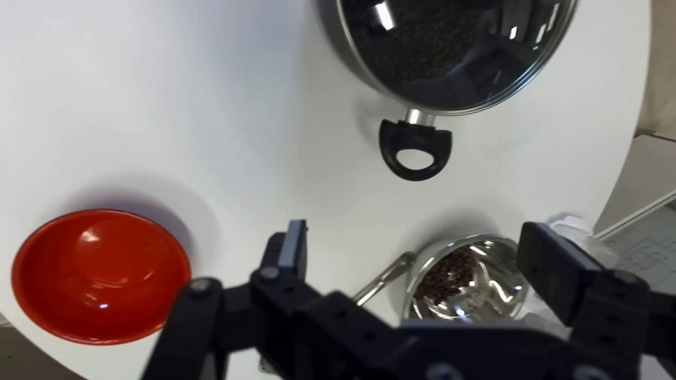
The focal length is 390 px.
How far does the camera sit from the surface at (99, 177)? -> 41.0 cm.
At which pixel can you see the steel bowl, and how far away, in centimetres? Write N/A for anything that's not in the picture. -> (449, 296), 59.8 cm
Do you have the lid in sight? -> Yes.
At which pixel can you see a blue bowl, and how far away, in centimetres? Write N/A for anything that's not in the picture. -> N/A
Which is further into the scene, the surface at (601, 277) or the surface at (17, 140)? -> The surface at (17, 140).
